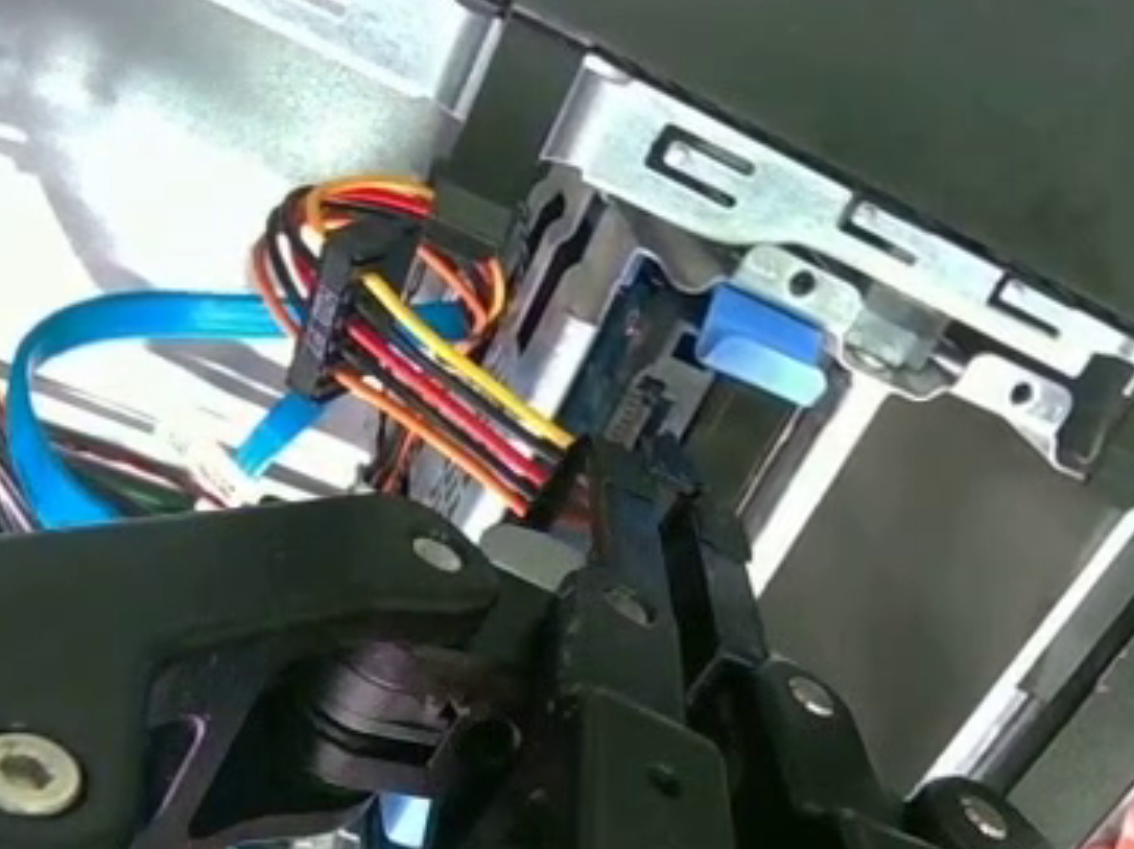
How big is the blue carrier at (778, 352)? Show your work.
Real size ≈ 1.7 cm
Opposite edges: (700, 318), (824, 372)
Apparent size = √((824 − 700)² + (372 − 318)²) = 135 px
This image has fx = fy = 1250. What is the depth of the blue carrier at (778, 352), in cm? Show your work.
Distance = focal length × real size / apparent size = 1250 × 1.7 / 135 = 15.7 cm
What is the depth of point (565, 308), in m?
0.176
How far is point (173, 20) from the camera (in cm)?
27.7
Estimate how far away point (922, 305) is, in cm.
16.5
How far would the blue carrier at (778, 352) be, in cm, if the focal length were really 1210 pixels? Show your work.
Distance = focal length × real size / apparent size = 1210 × 1.7 / 135 = 15.2 cm
